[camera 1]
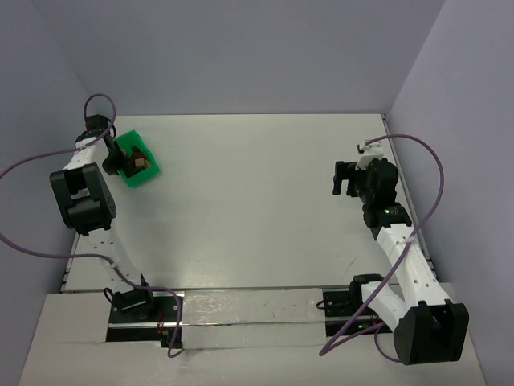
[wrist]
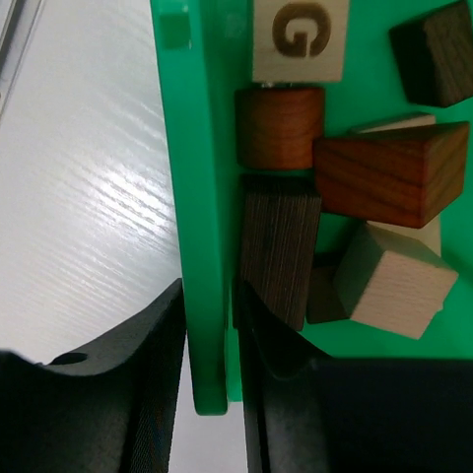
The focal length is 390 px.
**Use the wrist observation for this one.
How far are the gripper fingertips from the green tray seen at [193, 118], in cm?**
Approximately 8.0 cm.

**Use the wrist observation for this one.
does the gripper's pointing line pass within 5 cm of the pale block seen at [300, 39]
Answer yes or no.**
No.

